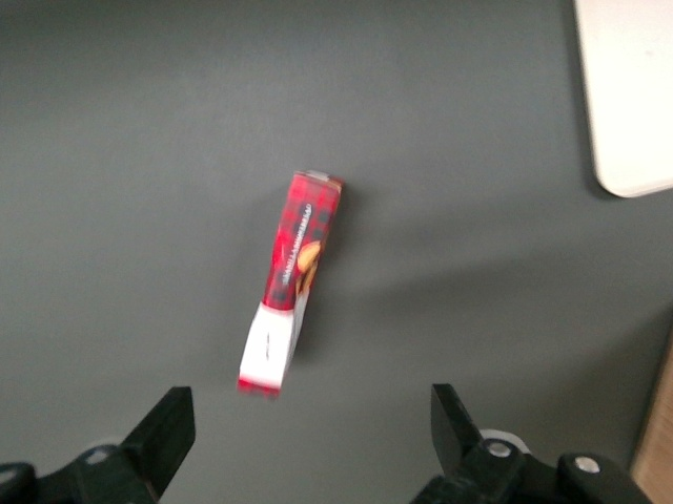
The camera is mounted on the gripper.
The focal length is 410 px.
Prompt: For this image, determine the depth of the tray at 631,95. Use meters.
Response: 0.411 meters

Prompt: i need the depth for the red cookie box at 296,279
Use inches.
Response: 13.5 inches

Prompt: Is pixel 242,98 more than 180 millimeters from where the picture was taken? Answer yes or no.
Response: yes

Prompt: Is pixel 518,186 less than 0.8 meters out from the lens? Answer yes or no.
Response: yes

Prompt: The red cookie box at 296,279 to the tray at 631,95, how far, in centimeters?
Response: 38.5 centimeters

